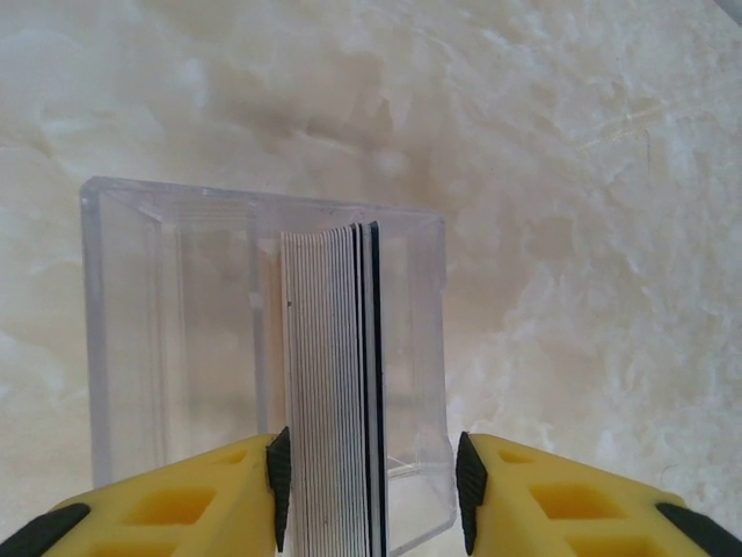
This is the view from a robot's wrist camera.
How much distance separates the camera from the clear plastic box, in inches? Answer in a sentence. Measured from the camera, the clear plastic box is 6.0 inches away.
